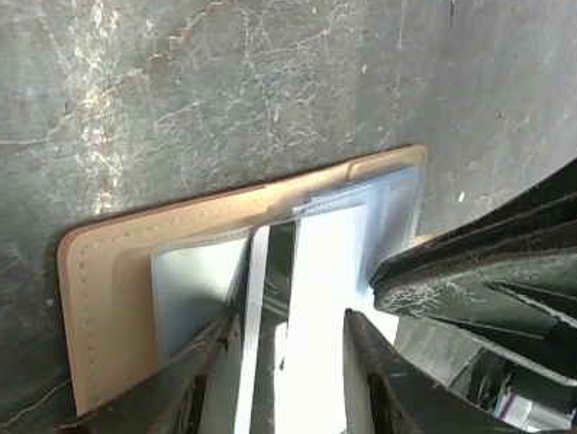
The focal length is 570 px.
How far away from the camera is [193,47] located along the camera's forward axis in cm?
11.9

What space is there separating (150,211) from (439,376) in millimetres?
291

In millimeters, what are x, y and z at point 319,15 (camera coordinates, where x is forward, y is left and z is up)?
(152, -8, 53)

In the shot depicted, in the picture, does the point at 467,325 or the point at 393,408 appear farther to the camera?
the point at 467,325

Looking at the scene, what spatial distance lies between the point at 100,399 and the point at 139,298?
0.078 feet

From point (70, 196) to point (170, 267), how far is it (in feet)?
0.099

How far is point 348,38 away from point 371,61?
1.7cm

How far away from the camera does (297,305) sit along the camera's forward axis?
0.170 metres

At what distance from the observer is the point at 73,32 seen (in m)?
0.097

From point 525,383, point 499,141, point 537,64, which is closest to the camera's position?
point 499,141

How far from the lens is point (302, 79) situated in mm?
153

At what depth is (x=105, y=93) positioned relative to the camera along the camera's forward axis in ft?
0.345

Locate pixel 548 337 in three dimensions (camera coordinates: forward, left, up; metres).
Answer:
(0.201, -0.094, -0.043)

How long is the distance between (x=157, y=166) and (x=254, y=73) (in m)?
0.035

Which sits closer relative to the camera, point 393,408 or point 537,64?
point 393,408

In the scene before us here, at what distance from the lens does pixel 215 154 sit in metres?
0.133

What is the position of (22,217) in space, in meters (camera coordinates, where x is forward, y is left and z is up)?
(0.098, 0.046, 0.000)

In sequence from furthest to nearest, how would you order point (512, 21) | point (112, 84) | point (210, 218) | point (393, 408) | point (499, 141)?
point (499, 141)
point (512, 21)
point (210, 218)
point (112, 84)
point (393, 408)

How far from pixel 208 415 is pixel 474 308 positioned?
0.120 m

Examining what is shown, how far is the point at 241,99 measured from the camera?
0.444ft

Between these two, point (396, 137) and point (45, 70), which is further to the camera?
point (396, 137)

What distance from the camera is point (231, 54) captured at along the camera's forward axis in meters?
0.129

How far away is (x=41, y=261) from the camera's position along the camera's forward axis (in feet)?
0.338
